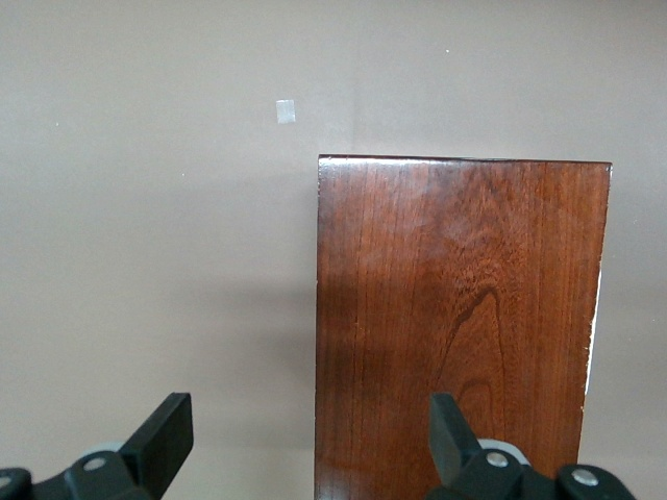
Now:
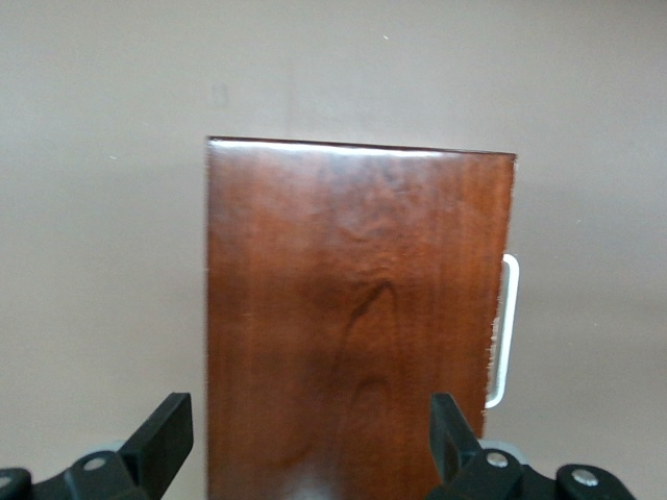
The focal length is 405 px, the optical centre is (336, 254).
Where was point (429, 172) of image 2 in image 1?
[530, 182]
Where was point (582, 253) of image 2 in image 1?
[640, 252]
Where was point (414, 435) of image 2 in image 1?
[515, 433]
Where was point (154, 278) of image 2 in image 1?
[224, 291]
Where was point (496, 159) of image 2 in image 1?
[593, 168]
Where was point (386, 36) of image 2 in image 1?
[447, 50]
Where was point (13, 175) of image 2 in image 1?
[85, 195]
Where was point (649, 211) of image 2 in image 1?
out of view
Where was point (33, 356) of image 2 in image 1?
[106, 371]
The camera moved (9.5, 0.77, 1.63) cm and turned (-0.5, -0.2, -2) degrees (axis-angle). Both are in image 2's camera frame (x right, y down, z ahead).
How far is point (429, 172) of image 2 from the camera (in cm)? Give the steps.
Same point in image 1: (530, 182)
Lens distortion: small
Corrected for the turn = (530, 182) rotated by (0.5, 0.2, 2) degrees = (535, 185)
Disparity in x = 535 - 429 = 106 px
Pixels from centre = 535 - 336 = 199 px
Depth = (focal length · move right - pixels from centre · move ahead) / disparity = (405 · 9.5 - 199 · 1.63) / 106 = (3847.5 - 324.37) / 106 = 3523.13 / 106 = 33.2 cm
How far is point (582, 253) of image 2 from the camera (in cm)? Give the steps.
Same point in image 1: (640, 252)
Lens distortion: small
Corrected for the turn = (640, 252) rotated by (0.5, 0.2, 2) degrees = (642, 259)
Disparity in x = 642 - 582 = 60 px
Pixels from centre = 642 - 336 = 306 px
Depth = (focal length · move right - pixels from centre · move ahead) / disparity = (405 · 9.5 - 306 · 1.63) / 60 = (3847.5 - 498.78) / 60 = 3348.72 / 60 = 55.8 cm
